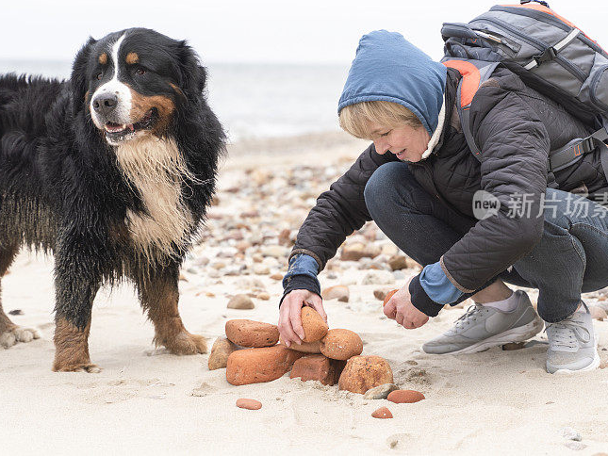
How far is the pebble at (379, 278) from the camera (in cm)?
416.8
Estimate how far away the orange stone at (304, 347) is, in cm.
269.5
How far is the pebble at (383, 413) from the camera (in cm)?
226.8
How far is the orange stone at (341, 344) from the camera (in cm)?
263.1
